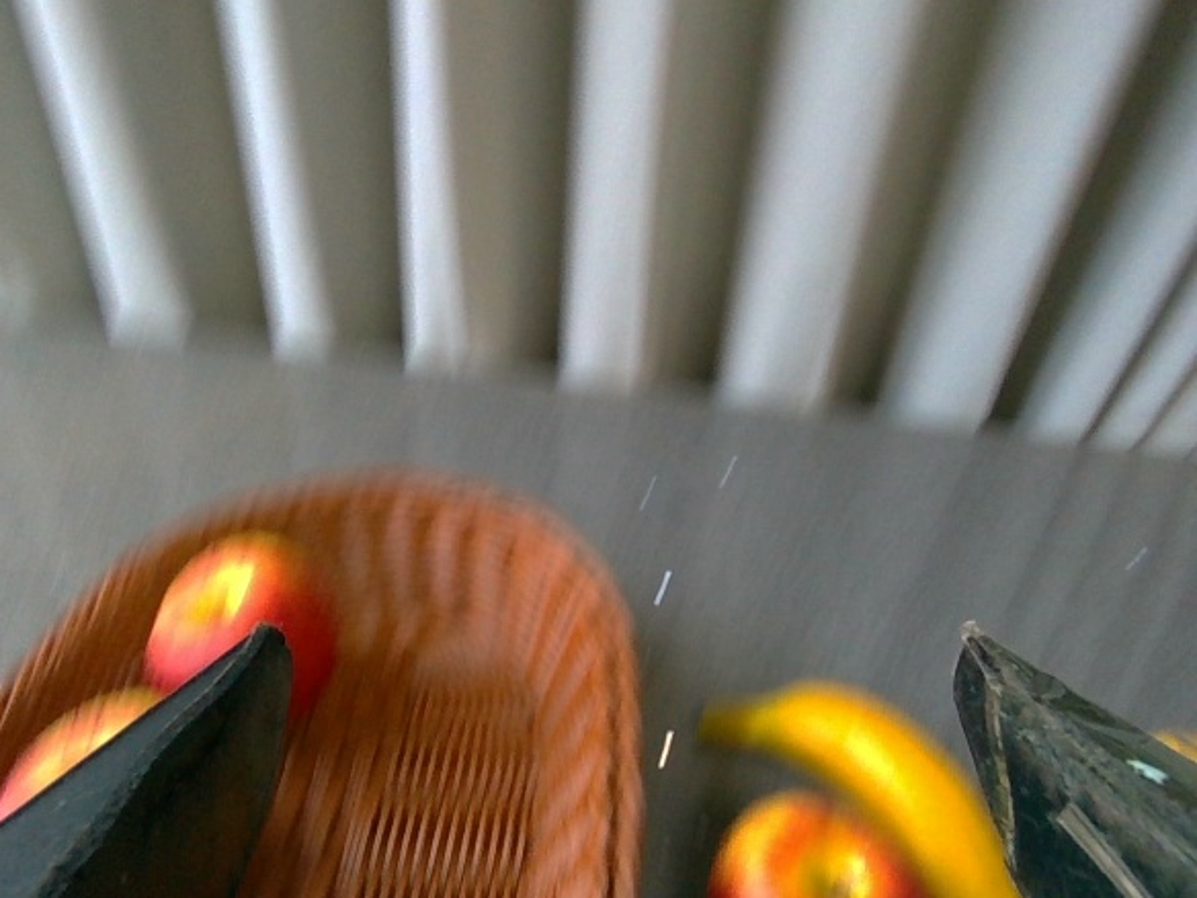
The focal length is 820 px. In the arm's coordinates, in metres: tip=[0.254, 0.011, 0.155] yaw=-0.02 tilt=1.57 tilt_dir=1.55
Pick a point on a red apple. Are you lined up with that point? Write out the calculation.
Red apple: pixel (83, 728)
Going straight down, the gripper lands: below the picture
Offset right in the picture ≈ -0.165 m
Offset up in the picture ≈ 0.131 m
Picture right, in the arm's axes = (cos(yaw), sin(yaw)) = (cos(-0.02), sin(-0.02)) = (1.000, -0.020)
Picture up, in the arm's axes = (-sin(yaw), cos(yaw)) = (0.020, 1.000)
Move = offset right × picture right + offset up × picture up = -0.165 × (1.000, -0.020) + 0.131 × (0.020, 1.000) = (-0.162, 0.134) m
New position = tip + move = (0.254, 0.011) + (-0.162, 0.134) = (0.092, 0.145) m
Length of the move = √((-0.162)² + 0.134²) = 0.210 m
Lined up (within 0.02 m)? 0.210 ≥ 0.02, so no
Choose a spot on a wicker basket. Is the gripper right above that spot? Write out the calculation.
Wicker basket: pixel (456, 819)
Going straight down, the gripper lands: below the picture
Offset right in the picture ≈ -0.032 m
Offset up in the picture ≈ 0.132 m
Picture right, in the arm's axes = (cos(yaw), sin(yaw)) = (cos(-0.02), sin(-0.02)) = (1.000, -0.020)
Picture up, in the arm's axes = (-sin(yaw), cos(yaw)) = (0.020, 1.000)
Move = offset right × picture right + offset up × picture up = -0.032 × (1.000, -0.020) + 0.132 × (0.020, 1.000) = (-0.029, 0.133) m
New position = tip + move = (0.254, 0.011) + (-0.029, 0.133) = (0.225, 0.144) m
Length of the move = √((-0.029)² + 0.133²) = 0.136 m
Lined up (within 0.02 m)? 0.136 ≥ 0.02, so no
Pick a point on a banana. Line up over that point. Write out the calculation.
Banana: pixel (831, 728)
Going straight down, the gripper lands: below the picture
Offset right in the picture ≈ 0.126 m
Offset up in the picture ≈ 0.173 m
Picture right, in the arm's axes = (cos(yaw), sin(yaw)) = (cos(-0.02), sin(-0.02)) = (1.000, -0.020)
Picture up, in the arm's axes = (-sin(yaw), cos(yaw)) = (0.020, 1.000)
Move = offset right × picture right + offset up × picture up = 0.126 × (1.000, -0.020) + 0.173 × (0.020, 1.000) = (0.129, 0.170) m
New position = tip + move = (0.254, 0.011) + (0.129, 0.170) = (0.383, 0.181) m
Length of the move = √(0.129² + 0.170²) = 0.213 m
Lined up to begin with (within 0.02 m)? 0.213 ≥ 0.02, so no
